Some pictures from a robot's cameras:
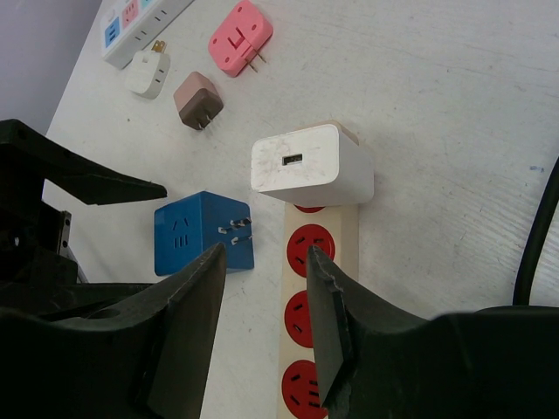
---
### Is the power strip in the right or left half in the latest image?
left

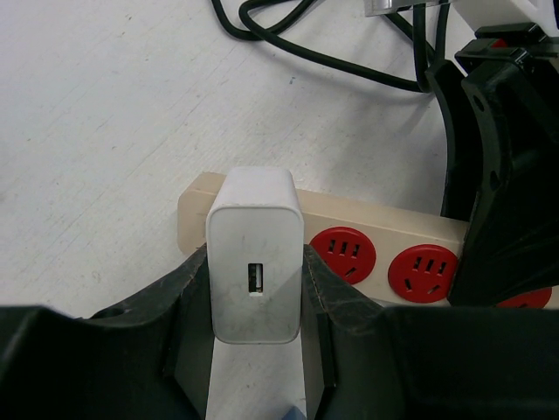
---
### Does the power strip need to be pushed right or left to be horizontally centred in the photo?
left

